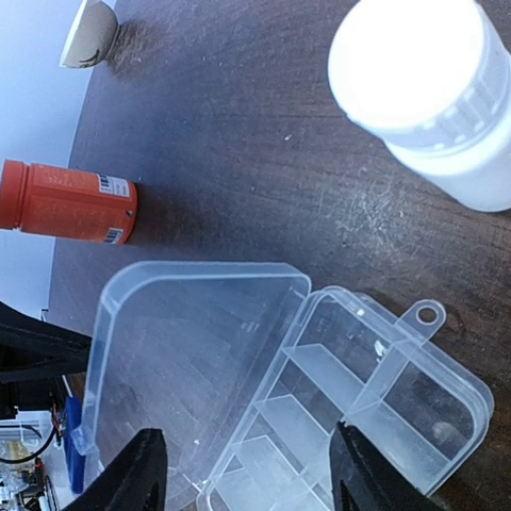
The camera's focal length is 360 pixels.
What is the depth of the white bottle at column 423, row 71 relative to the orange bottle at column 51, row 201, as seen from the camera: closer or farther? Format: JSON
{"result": "closer"}
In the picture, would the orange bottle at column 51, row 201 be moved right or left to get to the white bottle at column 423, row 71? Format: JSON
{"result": "right"}
